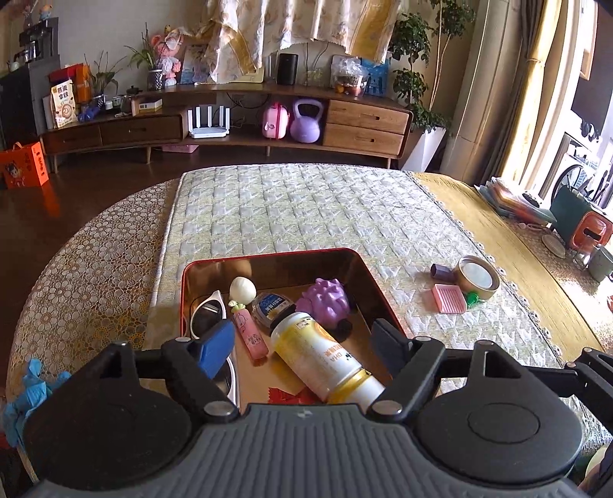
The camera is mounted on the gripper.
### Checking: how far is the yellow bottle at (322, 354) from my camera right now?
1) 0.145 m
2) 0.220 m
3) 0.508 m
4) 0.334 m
2) 0.220 m

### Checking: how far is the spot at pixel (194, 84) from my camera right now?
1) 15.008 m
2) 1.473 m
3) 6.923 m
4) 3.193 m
2) 1.473 m

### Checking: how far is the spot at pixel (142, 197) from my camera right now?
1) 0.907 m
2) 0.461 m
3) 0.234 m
2) 0.461 m

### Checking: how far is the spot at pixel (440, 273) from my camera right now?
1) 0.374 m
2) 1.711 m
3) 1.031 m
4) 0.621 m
1) 0.374 m

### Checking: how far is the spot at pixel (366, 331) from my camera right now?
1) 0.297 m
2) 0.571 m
1) 0.297 m

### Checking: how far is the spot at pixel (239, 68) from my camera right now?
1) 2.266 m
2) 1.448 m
2) 1.448 m

